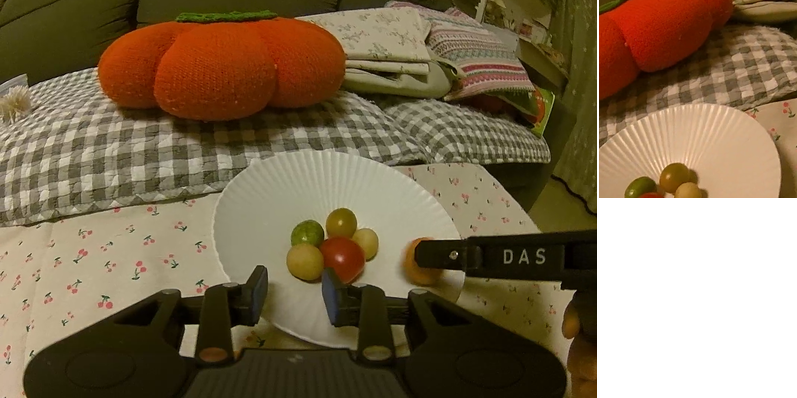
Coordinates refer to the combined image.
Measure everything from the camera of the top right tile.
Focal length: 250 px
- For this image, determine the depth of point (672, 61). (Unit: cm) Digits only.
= 32.4
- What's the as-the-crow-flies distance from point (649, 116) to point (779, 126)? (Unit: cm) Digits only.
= 15.1
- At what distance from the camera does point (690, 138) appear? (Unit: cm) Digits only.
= 26.7
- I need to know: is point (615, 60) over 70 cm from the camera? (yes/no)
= no
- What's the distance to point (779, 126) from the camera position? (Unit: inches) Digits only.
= 10.2
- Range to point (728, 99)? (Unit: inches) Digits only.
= 11.8
